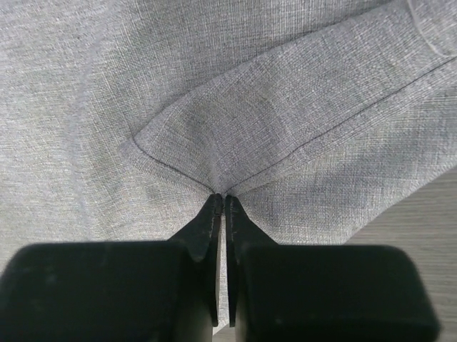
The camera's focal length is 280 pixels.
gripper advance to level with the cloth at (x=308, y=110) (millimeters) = 17
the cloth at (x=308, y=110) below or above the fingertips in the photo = above
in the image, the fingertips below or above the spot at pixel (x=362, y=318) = above
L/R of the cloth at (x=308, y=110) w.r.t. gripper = right
